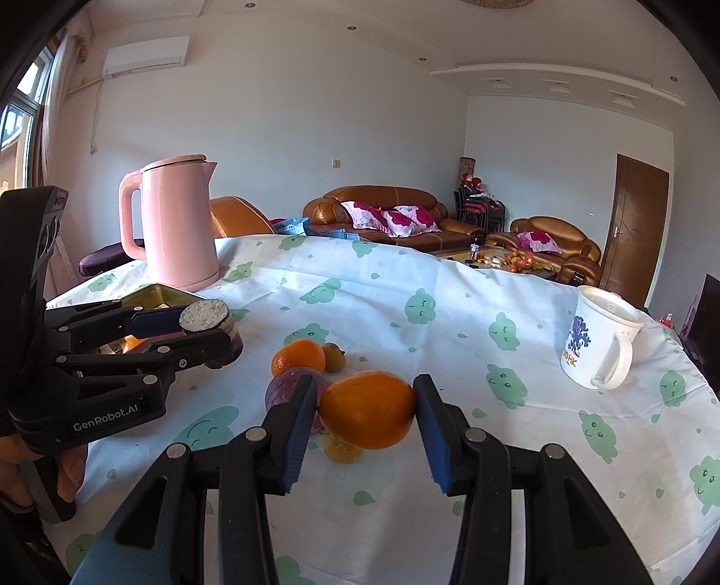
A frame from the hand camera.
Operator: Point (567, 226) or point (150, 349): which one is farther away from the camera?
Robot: point (567, 226)
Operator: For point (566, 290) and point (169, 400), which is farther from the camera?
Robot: point (566, 290)
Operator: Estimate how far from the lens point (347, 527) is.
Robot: about 12.4 centimetres
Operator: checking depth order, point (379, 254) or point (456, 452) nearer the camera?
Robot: point (456, 452)
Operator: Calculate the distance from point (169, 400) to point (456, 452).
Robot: about 23.9 centimetres
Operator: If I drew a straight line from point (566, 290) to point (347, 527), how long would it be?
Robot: about 42.0 centimetres
